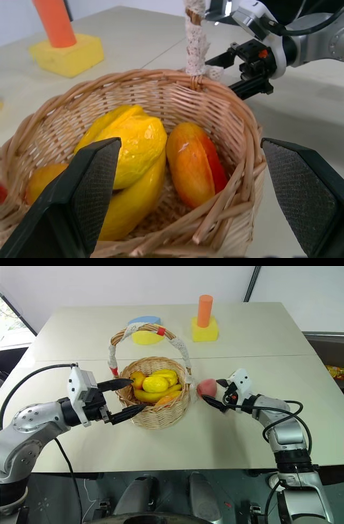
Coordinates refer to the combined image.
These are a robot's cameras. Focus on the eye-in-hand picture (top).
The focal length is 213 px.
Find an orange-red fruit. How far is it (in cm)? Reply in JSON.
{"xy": [194, 164], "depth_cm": 18.5}
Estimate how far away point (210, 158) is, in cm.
19.0
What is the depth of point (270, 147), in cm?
9.5
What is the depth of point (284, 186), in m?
0.085
